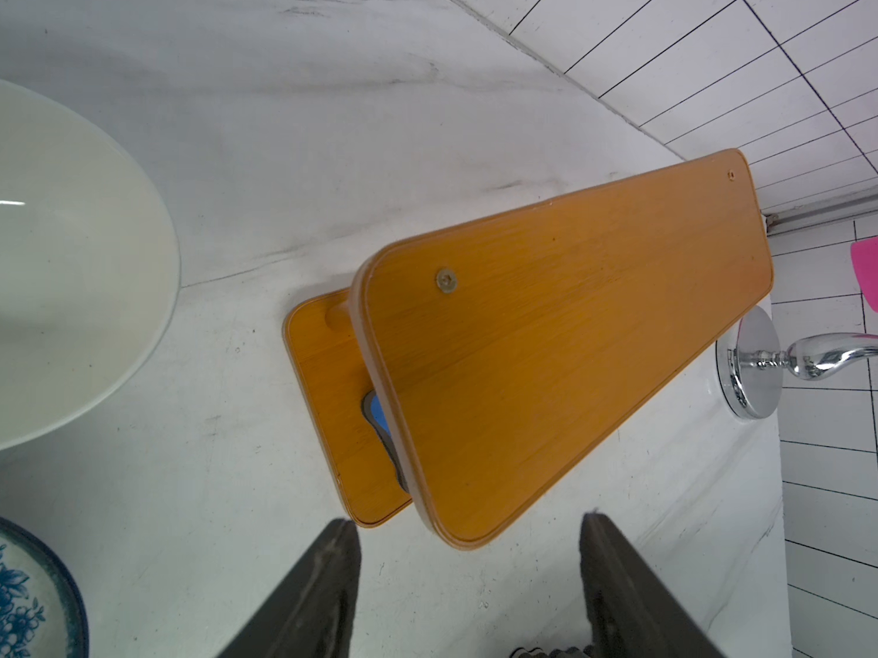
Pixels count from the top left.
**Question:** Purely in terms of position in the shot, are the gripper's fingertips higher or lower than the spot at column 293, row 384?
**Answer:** Lower

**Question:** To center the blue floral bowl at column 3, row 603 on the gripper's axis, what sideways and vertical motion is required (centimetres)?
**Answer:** Left 17.8 centimetres / down 7.7 centimetres

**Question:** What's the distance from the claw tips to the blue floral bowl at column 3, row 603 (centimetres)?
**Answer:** 19.6 centimetres

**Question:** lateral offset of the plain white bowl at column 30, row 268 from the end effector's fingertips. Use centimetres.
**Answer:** Left 19.0 centimetres

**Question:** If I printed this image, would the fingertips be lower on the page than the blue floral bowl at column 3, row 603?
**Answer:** No

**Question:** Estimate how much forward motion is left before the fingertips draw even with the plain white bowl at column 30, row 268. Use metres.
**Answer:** 0.101 metres

